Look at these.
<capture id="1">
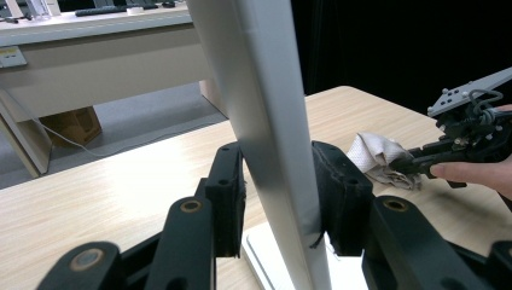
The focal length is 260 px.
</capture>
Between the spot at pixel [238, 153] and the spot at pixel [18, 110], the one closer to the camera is the spot at pixel [238, 153].
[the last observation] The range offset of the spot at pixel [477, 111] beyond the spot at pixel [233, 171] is 7 in.
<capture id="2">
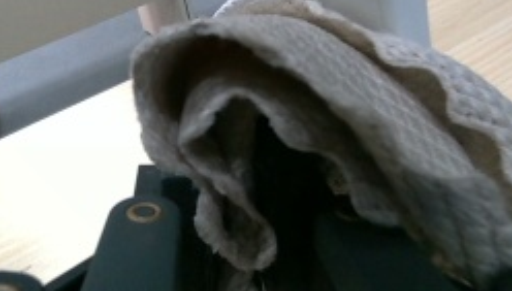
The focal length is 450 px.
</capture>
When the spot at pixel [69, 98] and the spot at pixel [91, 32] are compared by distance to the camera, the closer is the spot at pixel [69, 98].
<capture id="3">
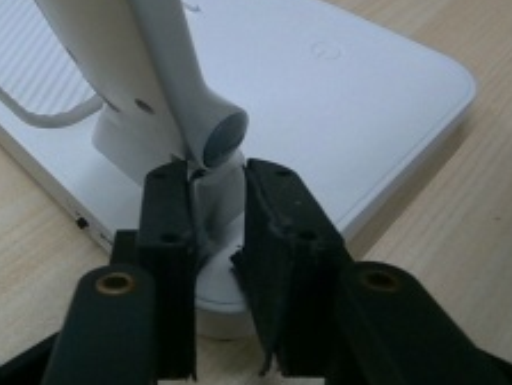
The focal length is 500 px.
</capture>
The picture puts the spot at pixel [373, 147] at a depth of 6 in.
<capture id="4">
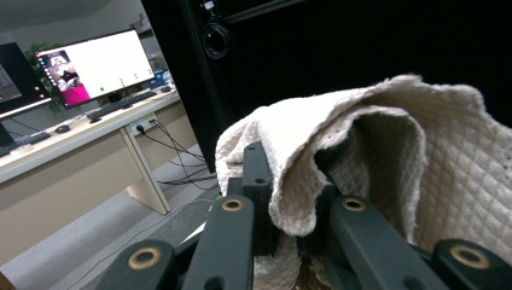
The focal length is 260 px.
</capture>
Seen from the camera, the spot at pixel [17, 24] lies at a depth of 172 in.
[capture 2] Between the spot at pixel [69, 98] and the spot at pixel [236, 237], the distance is 78 in.
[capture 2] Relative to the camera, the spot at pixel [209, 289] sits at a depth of 3 in.
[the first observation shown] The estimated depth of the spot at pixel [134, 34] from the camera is 54 in.
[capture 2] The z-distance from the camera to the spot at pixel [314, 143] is 3 in.
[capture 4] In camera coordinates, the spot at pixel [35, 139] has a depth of 55 in.
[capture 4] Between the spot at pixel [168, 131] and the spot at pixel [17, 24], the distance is 187 in.
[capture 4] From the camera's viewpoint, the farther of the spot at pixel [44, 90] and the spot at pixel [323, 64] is the spot at pixel [44, 90].
